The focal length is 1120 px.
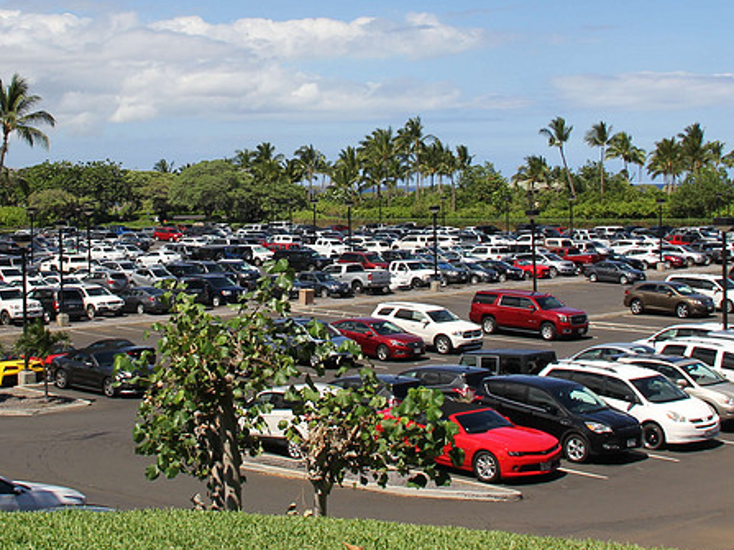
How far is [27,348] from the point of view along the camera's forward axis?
2901 centimetres

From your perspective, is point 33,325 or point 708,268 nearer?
point 33,325

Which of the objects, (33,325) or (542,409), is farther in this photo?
(33,325)

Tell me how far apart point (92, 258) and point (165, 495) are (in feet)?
159

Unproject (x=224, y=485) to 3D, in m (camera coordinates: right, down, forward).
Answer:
(-1.33, 1.93, 10.42)

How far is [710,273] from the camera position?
2497 inches

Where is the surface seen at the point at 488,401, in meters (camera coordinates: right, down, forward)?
(2.29, 2.41, 22.16)

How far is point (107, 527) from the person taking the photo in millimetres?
7694

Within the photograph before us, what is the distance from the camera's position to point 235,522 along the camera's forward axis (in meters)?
8.19

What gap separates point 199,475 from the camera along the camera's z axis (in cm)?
1055

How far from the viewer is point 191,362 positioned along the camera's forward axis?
10.1m

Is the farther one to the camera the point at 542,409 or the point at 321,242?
the point at 321,242

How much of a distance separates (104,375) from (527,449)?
14.2 meters

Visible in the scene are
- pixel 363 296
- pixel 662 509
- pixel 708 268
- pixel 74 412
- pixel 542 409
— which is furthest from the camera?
pixel 708 268

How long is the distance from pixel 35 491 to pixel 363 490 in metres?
6.02

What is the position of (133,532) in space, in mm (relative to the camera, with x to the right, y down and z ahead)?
(-1560, 1709, 7489)

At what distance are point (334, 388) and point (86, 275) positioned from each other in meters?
44.7

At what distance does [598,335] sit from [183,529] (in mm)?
34682

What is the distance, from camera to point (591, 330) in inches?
1666

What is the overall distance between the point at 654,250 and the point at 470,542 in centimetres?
6637

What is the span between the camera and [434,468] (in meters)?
10.9

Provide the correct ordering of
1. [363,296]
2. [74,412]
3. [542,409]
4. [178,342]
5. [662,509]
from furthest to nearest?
1. [363,296]
2. [74,412]
3. [542,409]
4. [662,509]
5. [178,342]

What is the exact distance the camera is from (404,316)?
37.3m
